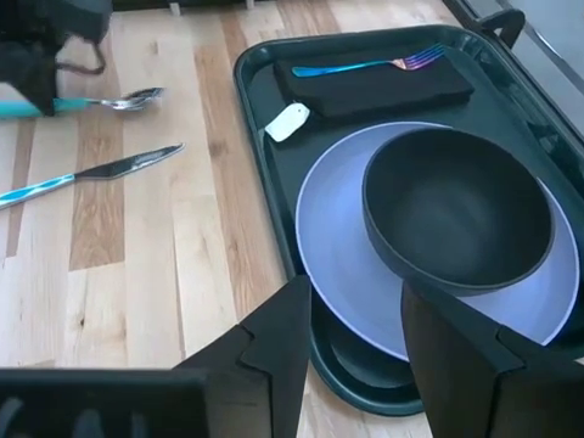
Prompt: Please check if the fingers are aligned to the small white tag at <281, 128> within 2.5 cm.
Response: No.

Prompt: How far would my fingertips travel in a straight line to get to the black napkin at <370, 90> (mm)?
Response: ~425 mm.

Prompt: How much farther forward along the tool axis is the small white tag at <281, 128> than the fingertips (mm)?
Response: ~351 mm.

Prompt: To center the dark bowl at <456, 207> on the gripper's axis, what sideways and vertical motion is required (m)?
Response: 0.116 m to the right / 0.060 m down.

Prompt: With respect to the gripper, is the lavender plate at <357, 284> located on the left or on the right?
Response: Right.

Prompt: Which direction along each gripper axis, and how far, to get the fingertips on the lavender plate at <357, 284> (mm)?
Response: 23 mm to the right / 118 mm down / 210 mm forward.

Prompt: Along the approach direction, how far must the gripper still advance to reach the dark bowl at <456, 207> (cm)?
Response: ~25.0 cm.

